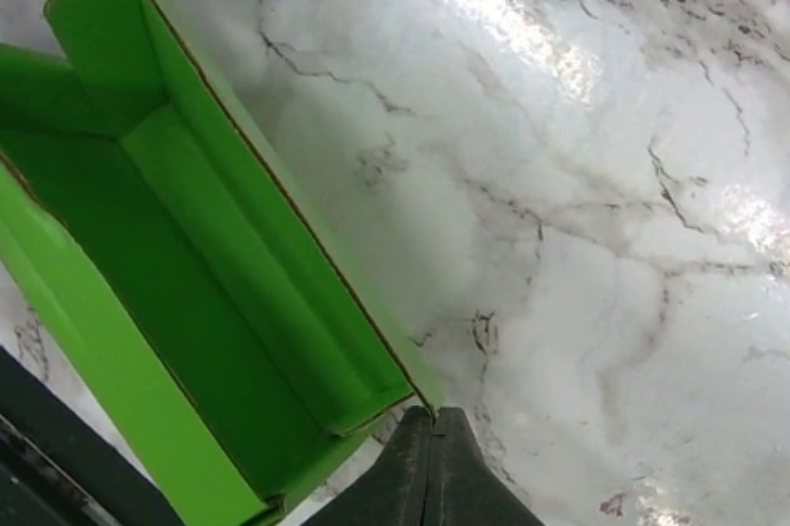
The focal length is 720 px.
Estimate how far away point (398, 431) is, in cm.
12.8
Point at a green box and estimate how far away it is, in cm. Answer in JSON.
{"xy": [146, 220], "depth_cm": 21.8}
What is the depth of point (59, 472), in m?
0.27
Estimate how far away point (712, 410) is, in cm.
21.7
